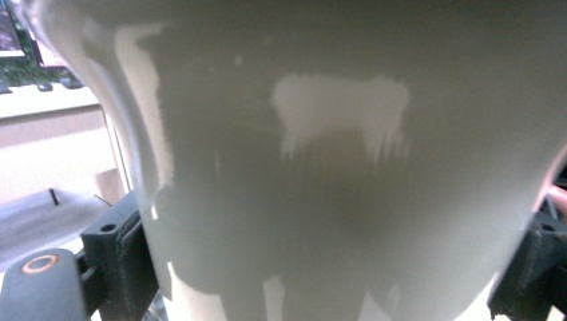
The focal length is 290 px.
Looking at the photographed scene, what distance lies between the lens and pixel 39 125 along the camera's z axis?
1262 millimetres

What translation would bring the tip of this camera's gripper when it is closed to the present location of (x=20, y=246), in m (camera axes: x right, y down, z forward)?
(-1.362, 0.435, 1.370)

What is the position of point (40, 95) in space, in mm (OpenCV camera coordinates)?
(-1109, -298, 1314)

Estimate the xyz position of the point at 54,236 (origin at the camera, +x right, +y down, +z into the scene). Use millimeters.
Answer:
(-1249, 409, 1566)

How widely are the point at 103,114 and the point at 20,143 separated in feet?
1.137

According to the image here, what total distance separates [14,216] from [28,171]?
2.521 ft

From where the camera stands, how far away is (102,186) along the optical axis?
6.020 ft

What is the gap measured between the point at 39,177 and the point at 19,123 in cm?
24.8

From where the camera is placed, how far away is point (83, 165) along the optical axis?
142.9cm

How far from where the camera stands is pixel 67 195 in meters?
1.986

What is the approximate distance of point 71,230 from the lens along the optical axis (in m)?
1.606

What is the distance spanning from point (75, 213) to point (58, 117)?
74.2 cm

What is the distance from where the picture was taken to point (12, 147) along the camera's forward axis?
3.975 feet

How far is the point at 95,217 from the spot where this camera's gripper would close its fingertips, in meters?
2.011

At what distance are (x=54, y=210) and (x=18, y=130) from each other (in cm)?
80.6

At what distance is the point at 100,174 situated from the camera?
5.821 feet

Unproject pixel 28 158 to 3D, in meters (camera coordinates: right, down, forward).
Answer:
(-1.115, -0.010, 1.260)

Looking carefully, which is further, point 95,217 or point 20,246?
point 95,217

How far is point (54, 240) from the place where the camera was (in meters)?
1.534

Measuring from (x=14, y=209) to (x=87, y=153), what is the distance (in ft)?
3.002

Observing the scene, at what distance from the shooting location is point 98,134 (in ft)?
4.746
